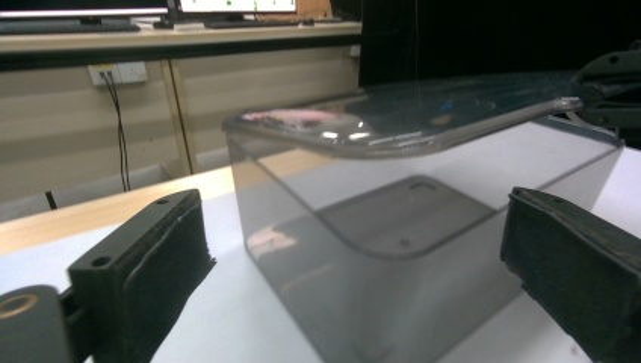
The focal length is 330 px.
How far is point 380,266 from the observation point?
12.0 cm

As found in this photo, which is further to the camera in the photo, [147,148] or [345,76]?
[345,76]

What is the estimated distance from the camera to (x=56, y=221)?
1.087 ft

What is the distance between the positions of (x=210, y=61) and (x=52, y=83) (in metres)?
0.536

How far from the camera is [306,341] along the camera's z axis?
0.636 feet

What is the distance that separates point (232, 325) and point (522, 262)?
0.172 meters

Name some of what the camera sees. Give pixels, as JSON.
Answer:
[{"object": "grey translucent plastic box", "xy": [424, 250]}]

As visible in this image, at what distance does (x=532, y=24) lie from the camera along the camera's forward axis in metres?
1.094

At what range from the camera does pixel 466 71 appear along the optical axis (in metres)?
1.331

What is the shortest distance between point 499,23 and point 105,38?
1.347m

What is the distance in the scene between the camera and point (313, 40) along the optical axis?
1140 mm

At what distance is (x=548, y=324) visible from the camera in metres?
0.206

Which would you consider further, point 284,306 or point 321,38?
point 321,38

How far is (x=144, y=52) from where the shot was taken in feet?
2.824

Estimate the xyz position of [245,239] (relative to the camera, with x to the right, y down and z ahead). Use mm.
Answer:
(-58, 44, 252)

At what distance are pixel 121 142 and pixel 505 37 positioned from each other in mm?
1462

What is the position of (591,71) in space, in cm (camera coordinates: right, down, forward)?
(11.6, -4.7, 14.0)
